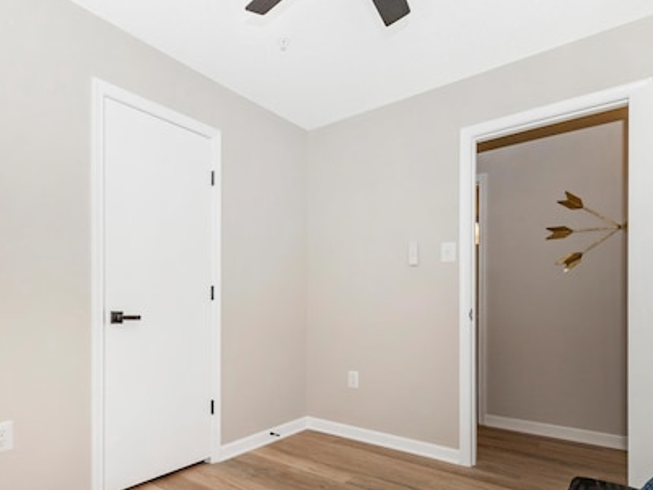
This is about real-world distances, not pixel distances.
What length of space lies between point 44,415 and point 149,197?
126 centimetres

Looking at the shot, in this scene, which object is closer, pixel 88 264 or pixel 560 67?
pixel 88 264

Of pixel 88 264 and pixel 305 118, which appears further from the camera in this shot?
pixel 305 118

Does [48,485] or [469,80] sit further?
[469,80]

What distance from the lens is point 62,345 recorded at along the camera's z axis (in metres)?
1.91

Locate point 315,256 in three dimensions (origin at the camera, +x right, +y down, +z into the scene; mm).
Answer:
(-121, 110, 3667)

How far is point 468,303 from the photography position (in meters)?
2.95

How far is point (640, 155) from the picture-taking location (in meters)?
2.42

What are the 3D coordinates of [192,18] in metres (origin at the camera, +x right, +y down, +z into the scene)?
(-0.72, -1.17, 2.36)

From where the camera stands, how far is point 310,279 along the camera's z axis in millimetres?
3670

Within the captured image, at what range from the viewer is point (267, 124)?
11.2 ft

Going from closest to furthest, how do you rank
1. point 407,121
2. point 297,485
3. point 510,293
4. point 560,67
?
point 297,485, point 560,67, point 407,121, point 510,293

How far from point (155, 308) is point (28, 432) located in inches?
35.0

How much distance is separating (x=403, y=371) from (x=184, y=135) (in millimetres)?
2158

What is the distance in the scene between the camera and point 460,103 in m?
3.12

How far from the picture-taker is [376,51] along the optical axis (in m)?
2.77

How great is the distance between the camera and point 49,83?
6.58 ft

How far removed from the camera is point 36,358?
1802mm

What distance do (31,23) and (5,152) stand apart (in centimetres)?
64

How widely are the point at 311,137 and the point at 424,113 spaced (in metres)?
0.97

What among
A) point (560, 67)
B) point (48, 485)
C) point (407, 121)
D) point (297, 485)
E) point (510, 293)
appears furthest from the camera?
point (510, 293)

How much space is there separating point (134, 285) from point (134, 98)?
103cm

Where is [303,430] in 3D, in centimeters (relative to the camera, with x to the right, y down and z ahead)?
(-20, 150, 340)
